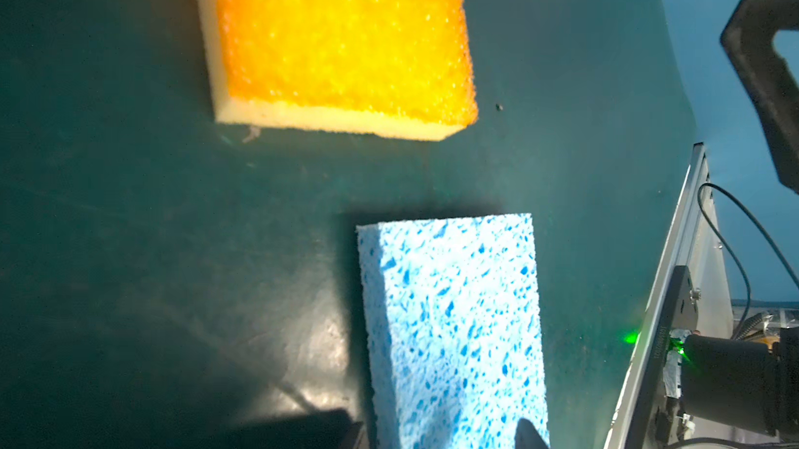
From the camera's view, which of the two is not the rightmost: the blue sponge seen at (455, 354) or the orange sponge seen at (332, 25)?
the orange sponge

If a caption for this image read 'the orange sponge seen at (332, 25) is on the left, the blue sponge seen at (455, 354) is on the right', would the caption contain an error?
no

